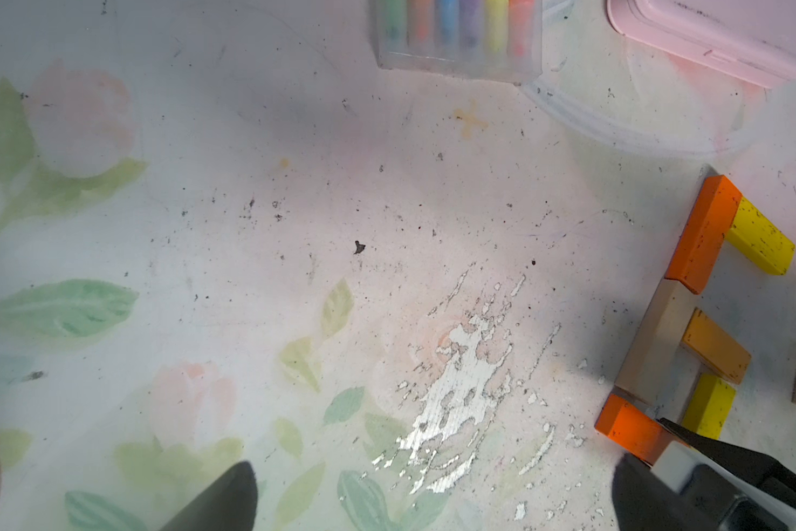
Question: Tell me the along-axis distance from the gripper's tips to the orange block @ (713,213).
Answer: About 20.7 centimetres

Question: Which side of the fingers is the orange block @ (713,213) on, and how far over?
Answer: 22.0 centimetres to the right

